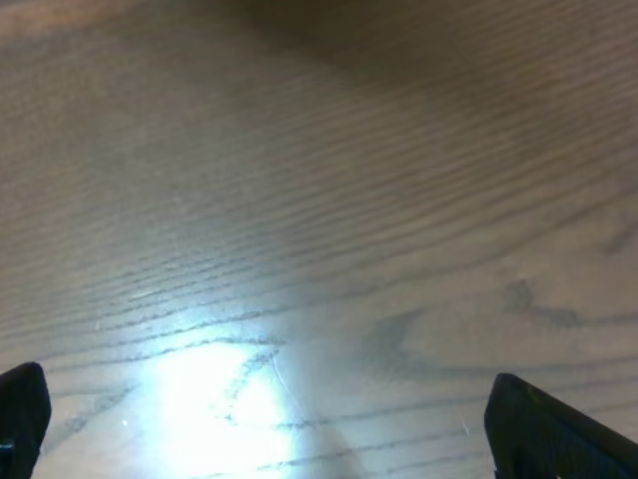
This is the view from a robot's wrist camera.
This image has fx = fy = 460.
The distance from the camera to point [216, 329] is 24 centimeters.
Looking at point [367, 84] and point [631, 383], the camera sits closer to point [367, 84].
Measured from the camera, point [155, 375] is 24 centimeters away.
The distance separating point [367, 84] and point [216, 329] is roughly 15 centimeters.
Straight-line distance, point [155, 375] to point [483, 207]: 19 centimeters.
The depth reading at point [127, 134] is 22 centimeters.
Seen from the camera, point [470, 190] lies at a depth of 24 centimeters.
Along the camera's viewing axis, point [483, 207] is 24 centimeters out.
